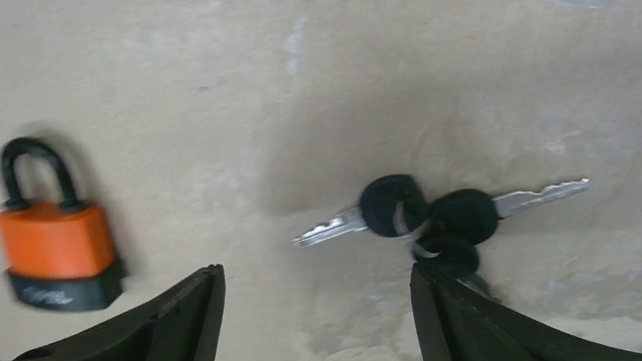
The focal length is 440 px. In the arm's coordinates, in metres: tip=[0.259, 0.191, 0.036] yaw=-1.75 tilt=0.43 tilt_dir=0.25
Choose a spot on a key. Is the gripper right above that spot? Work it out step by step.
Key: pixel (392, 211)
Spot straight below the gripper: (332, 229)
Offset right in the image ≈ 0.024 m
Offset up in the image ≈ 0.014 m
Image right, in the arm's axes = (cos(yaw), sin(yaw)) = (cos(-1.75), sin(-1.75)) = (-0.178, -0.984)
Image up, in the arm's axes = (-sin(yaw), cos(yaw)) = (0.984, -0.178)
Move = offset right × image right + offset up × image up = 0.024 × (-0.178, -0.984) + 0.014 × (0.984, -0.178) = (0.010, -0.026) m
New position = tip + move = (0.259, 0.191) + (0.010, -0.026) = (0.269, 0.165) m
Distance to move = √(0.010² + (-0.026)²) = 0.028 m
Lined up (within 0.02 m)? 0.028 ≥ 0.02, so no
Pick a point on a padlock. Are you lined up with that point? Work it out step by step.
Padlock: pixel (64, 266)
Spot straight below the gripper: (332, 229)
Offset right in the image ≈ -0.105 m
Offset up in the image ≈ -0.015 m
Image right, in the arm's axes = (cos(yaw), sin(yaw)) = (cos(-1.75), sin(-1.75)) = (-0.178, -0.984)
Image up, in the arm's axes = (-sin(yaw), cos(yaw)) = (0.984, -0.178)
Move = offset right × image right + offset up × image up = -0.105 × (-0.178, -0.984) + (-0.015) × (0.984, -0.178) = (0.004, 0.106) m
New position = tip + move = (0.259, 0.191) + (0.004, 0.106) = (0.263, 0.297) m
Distance to move = √(0.004² + 0.106²) = 0.106 m
Lined up (within 0.02 m)? 0.106 ≥ 0.02, so no
